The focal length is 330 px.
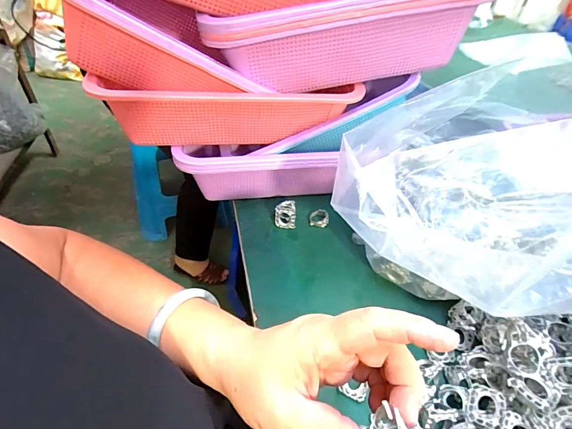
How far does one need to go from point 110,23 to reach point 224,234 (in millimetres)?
1054

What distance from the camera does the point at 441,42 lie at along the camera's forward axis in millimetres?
362

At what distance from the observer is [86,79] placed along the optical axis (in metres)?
0.326

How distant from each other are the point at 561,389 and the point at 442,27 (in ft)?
1.126

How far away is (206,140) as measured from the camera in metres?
0.394

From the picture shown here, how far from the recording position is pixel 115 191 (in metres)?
1.476

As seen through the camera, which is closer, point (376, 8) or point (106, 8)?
point (106, 8)

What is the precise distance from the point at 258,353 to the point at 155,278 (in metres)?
0.126

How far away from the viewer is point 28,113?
1279mm

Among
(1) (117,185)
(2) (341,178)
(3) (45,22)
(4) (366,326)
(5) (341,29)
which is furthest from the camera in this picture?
(3) (45,22)

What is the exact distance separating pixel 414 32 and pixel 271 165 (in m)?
0.204

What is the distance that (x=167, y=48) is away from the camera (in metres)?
0.298

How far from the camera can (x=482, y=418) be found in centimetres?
26.4

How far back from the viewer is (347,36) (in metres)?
0.336

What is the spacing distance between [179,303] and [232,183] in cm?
20.0

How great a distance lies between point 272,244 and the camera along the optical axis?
1.362 ft

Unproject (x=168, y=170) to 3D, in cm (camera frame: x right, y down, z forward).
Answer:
(-50.7, -19.1, 145.2)

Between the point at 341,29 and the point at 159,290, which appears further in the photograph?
the point at 341,29

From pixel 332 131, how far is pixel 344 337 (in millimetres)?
275

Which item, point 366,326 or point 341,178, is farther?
point 341,178

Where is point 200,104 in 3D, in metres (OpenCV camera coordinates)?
(-0.087, -0.111, 0.339)

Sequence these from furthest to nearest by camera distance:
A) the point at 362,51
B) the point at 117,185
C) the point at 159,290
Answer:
the point at 117,185
the point at 362,51
the point at 159,290

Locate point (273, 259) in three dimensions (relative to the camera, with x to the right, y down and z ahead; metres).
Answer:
(-0.015, 0.054, 0.401)
